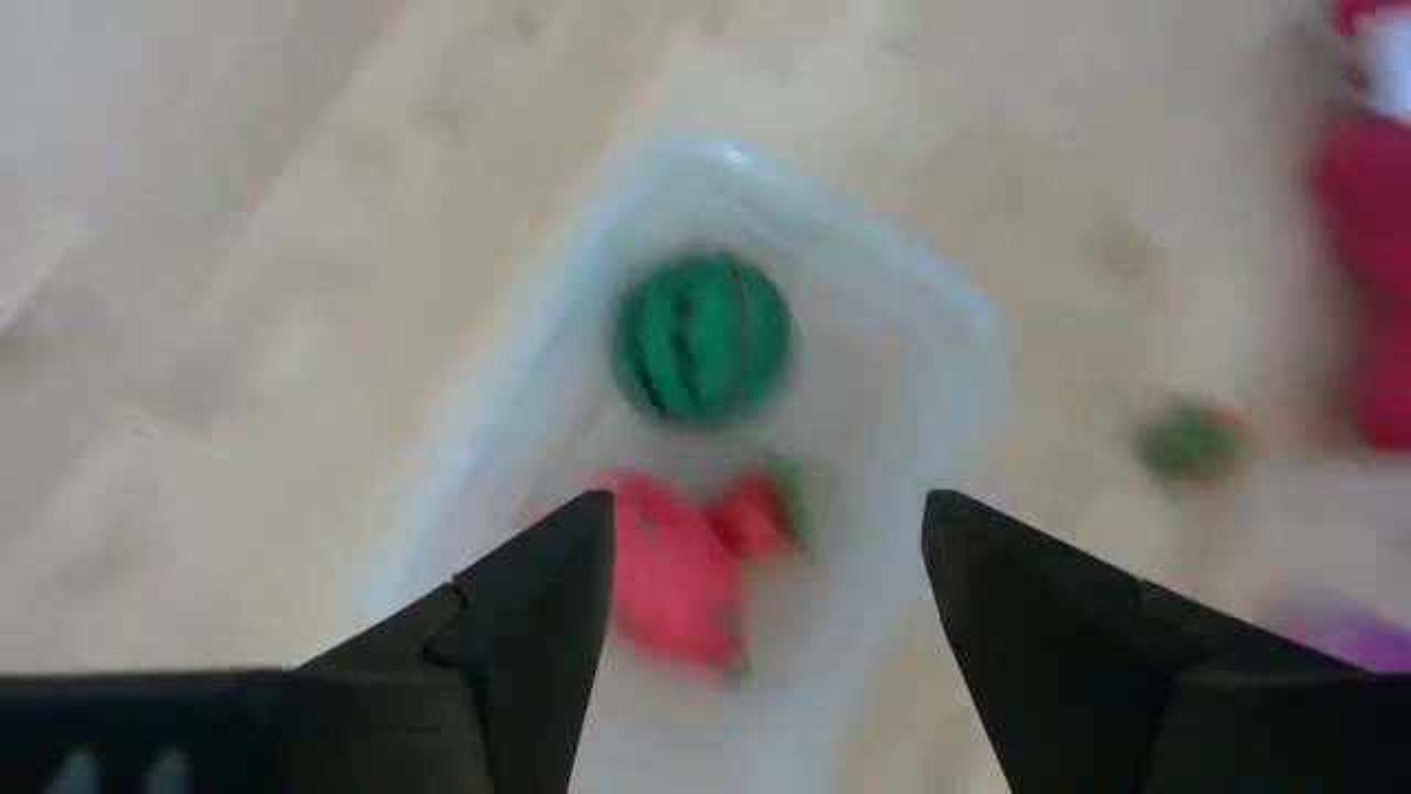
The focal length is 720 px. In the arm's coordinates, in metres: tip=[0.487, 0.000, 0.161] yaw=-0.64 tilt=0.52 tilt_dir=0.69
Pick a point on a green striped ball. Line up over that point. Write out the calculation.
Green striped ball: at (704, 338)
Spot straight below the gripper: (692, 520)
Gap right in the image: about 0.000 m
Gap up in the image: about 0.054 m
Image right, in the arm's axes = (cos(yaw), sin(yaw)) = (cos(-0.64), sin(-0.64)) = (0.802, -0.597)
Image up, in the arm's axes = (-sin(yaw), cos(yaw)) = (0.597, 0.802)
Move = gap right * image right + gap up * image up = 0.000 * (0.802, -0.597) + 0.054 * (0.597, 0.802) = (0.032, 0.043) m
New position = tip + move = (0.487, 0.000) + (0.032, 0.043) = (0.519, 0.043) m
Length of the move = sqrt(0.032^2 + 0.043^2) = 0.054 m
Lined up already (within 0.02 m)? 0.054 >= 0.02, so no
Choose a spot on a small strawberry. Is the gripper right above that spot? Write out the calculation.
Small strawberry: at (757, 512)
Spot straight below the gripper: (692, 520)
Gap right in the image: about 0.022 m
Gap up in the image: about 0.002 m
Image right, in the arm's axes = (cos(yaw), sin(yaw)) = (cos(-0.64), sin(-0.64)) = (0.802, -0.597)
Image up, in the arm's axes = (-sin(yaw), cos(yaw)) = (0.597, 0.802)
Move = gap right * image right + gap up * image up = 0.022 * (0.802, -0.597) + 0.002 * (0.597, 0.802) = (0.019, -0.012) m
New position = tip + move = (0.487, 0.000) + (0.019, -0.012) = (0.506, -0.012) m
Length of the move = sqrt(0.019^2 + (-0.012)^2) = 0.022 m
Lined up (within 0.02 m)? 0.022 >= 0.02, so no
